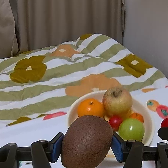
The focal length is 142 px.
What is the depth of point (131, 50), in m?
1.30
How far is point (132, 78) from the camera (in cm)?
76.8
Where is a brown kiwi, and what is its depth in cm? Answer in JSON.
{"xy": [86, 145], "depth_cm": 11.9}
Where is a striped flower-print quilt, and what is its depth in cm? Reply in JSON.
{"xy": [32, 78], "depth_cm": 79.7}
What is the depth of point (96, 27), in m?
1.26
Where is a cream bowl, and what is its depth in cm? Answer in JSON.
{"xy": [147, 117], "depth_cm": 31.2}
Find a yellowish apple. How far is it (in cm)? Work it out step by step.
Location: (117, 101)
Edge pixels: (102, 99), (132, 104)
Span in pixels = √((132 − 102)² + (104 − 99)²) = 30 px
Real span ≈ 7.0 cm
Depth = focal length × real span ÷ span in pixels = 142 × 7.0 ÷ 30 = 33.1 cm
